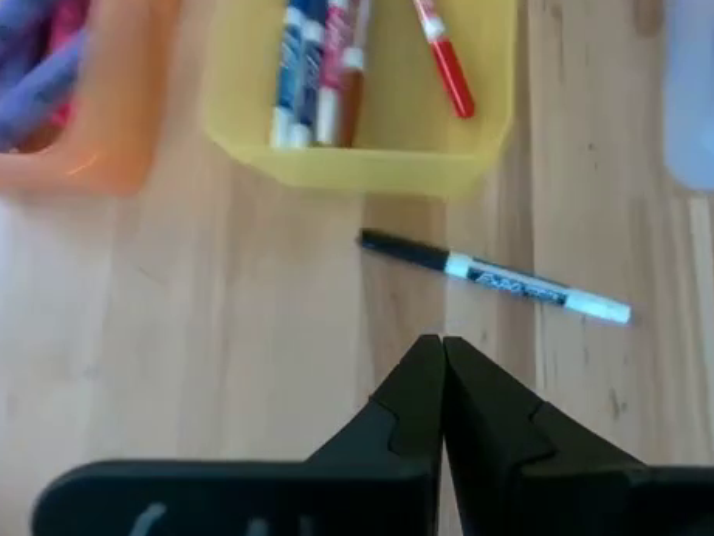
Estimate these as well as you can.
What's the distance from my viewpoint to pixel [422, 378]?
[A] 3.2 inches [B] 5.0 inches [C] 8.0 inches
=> [A]
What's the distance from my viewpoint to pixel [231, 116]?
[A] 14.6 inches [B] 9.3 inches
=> [B]
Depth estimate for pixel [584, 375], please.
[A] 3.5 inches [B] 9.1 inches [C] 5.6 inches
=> [B]
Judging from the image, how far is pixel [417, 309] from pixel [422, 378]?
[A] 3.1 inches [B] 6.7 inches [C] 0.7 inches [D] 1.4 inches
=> [B]
